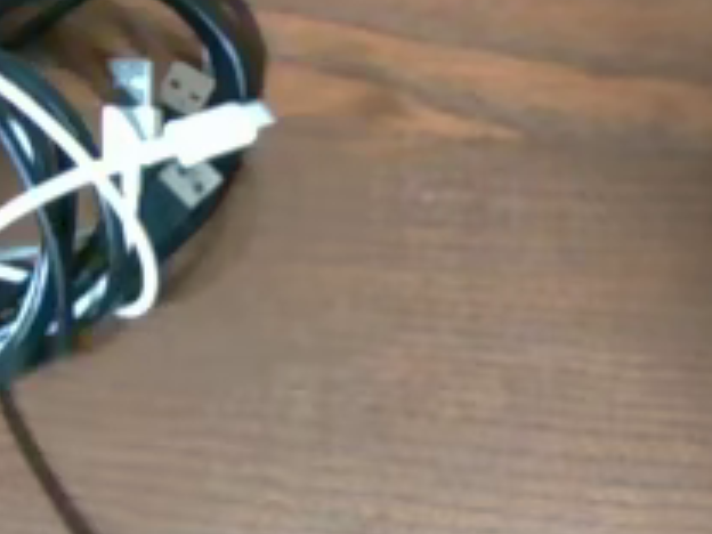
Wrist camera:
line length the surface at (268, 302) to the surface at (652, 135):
11.1 centimetres
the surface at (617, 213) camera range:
28.5 centimetres
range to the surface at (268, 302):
30.6 centimetres
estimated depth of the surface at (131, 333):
31.5 centimetres
